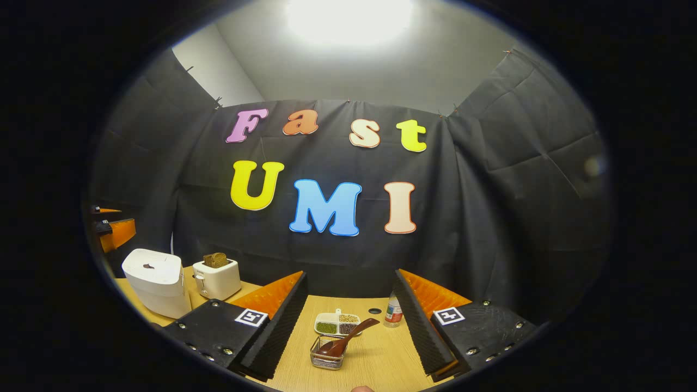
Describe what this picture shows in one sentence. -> A fisheye view from a gripper shows its two black and orange fingers over a wooden table with a toaster, a white container, a sectioned dish and a brown spoon, in front of a black cloth with colourful letters on it.
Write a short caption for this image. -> A gripper's view of a tabletop with kitchen items in front of a black curtain with colourful letters.
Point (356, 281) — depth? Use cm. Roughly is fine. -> 79
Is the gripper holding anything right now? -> No, its fingers are open and nothing is held between them.
